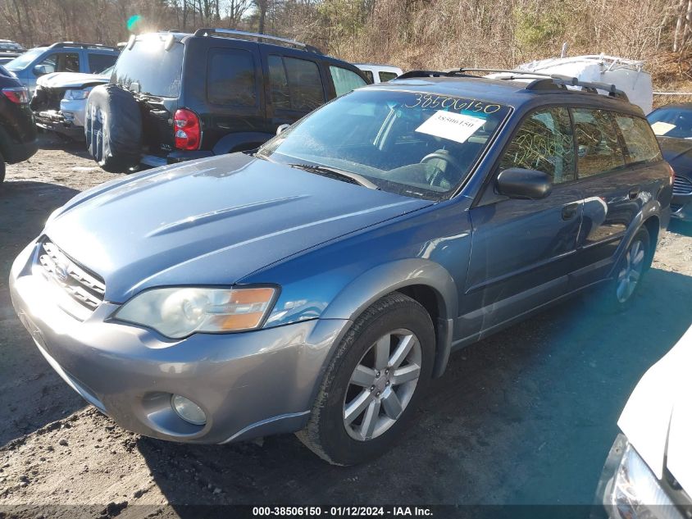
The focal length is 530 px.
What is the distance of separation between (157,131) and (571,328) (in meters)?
4.28

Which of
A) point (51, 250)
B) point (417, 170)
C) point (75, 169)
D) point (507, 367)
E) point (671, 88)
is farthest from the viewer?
point (671, 88)

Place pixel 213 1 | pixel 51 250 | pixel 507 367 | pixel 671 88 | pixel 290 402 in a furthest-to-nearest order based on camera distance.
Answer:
pixel 213 1, pixel 671 88, pixel 507 367, pixel 51 250, pixel 290 402

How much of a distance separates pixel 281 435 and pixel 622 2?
1754 cm

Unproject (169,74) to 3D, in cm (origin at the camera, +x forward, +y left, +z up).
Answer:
(536, 179, 188)

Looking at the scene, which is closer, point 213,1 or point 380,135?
point 380,135

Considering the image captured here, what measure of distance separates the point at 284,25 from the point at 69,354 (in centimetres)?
3392

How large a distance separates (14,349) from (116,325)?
1.71 metres

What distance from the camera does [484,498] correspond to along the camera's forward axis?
2400 millimetres

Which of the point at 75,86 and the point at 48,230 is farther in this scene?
the point at 75,86

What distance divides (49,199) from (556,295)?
564 centimetres

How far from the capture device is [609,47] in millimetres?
15455

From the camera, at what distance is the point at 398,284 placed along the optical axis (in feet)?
7.69

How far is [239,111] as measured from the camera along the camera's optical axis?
5.57 meters

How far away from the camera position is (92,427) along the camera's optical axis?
2626 mm

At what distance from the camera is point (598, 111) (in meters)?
3.84

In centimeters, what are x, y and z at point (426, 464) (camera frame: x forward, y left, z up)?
(256, -39, -99)

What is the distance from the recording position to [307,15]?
3014 centimetres

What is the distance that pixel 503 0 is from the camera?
19.4 m

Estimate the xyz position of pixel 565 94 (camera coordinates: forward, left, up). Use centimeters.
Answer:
(354, -147, 110)

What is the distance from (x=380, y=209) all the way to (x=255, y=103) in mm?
3746

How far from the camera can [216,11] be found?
4051 centimetres

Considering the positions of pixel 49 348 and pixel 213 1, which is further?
pixel 213 1
